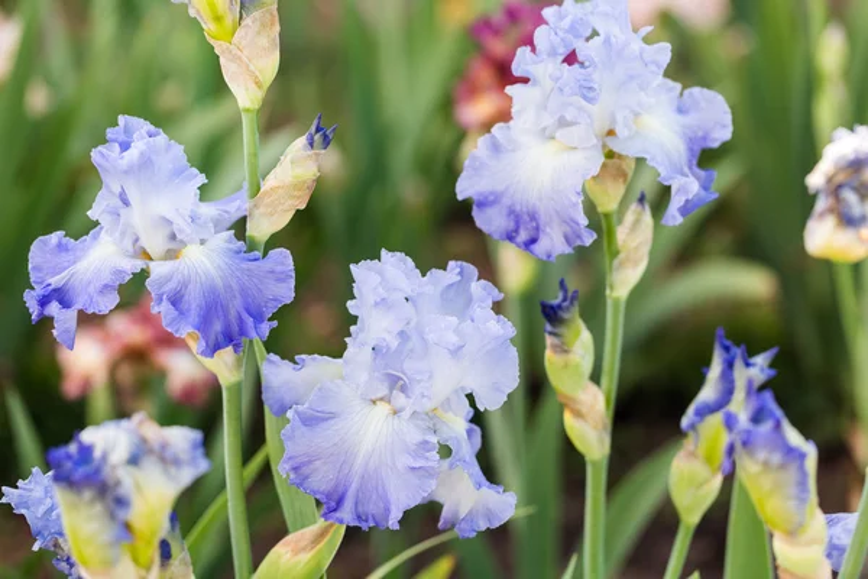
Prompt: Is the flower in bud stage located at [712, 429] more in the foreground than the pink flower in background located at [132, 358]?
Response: Yes.

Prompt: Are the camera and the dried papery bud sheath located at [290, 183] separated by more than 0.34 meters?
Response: Yes.

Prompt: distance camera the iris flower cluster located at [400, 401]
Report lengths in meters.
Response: 0.801 meters.

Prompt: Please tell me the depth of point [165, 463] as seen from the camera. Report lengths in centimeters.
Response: 73.3 centimeters.

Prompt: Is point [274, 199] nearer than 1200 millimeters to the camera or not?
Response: Yes.

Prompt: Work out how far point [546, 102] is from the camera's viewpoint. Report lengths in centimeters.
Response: 88.3 centimeters.

